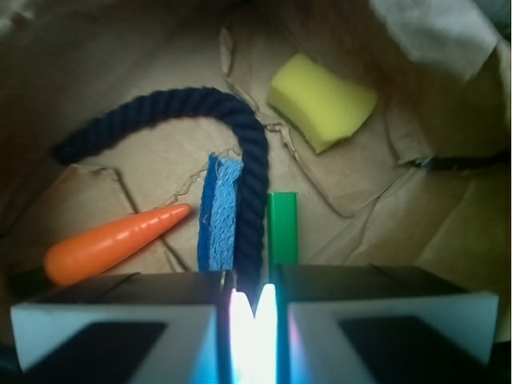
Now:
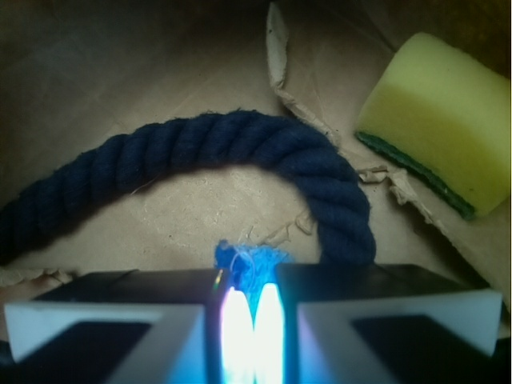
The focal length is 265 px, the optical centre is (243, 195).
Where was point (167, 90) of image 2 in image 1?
[164, 66]
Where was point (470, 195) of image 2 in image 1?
[311, 142]
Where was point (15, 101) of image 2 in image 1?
[78, 73]
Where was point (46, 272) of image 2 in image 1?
[100, 167]
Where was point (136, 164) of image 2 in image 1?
[149, 113]
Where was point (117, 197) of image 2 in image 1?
[137, 129]
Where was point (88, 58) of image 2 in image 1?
[118, 47]
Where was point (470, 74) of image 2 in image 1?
[317, 81]
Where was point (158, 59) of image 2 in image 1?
[158, 45]
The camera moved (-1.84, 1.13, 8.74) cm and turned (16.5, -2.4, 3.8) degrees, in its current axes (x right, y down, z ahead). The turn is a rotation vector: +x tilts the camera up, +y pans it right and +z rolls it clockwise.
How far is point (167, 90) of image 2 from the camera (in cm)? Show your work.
Match in image 1: (164, 66)
Lens distortion: small
With the camera's turn undone = (164, 66) rotated by (-16.5, 2.4, -3.8) degrees = (177, 156)
Shift in y = 156 − 90 = 66 px
Pixels from centre = 156 − 195 = -39 px
Depth = (focal length × move down − pixels from centre × move ahead) ÷ shift = (265 × 1.13 − (-39) × 8.74) ÷ 66 = (299.45 − (-340.86)) ÷ 66 = 640.31 ÷ 66 = 9.7 cm
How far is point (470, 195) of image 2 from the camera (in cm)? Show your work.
Match in image 1: (311, 142)
Lens distortion: too large to triangulate
Depth by eye ≈ 7.1 cm
